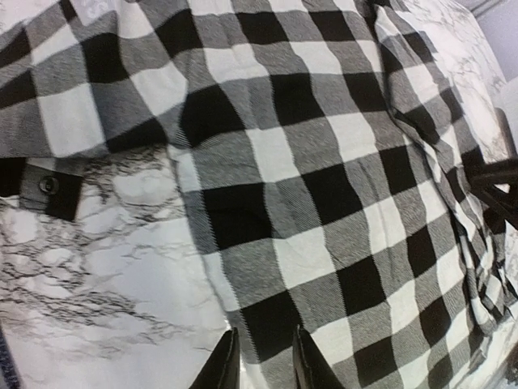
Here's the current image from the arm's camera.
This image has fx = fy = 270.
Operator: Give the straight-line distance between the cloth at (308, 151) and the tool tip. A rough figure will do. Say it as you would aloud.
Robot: Fourteen centimetres
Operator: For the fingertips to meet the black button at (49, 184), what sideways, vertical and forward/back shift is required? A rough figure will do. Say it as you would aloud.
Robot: Left fourteen centimetres, up four centimetres, forward seven centimetres
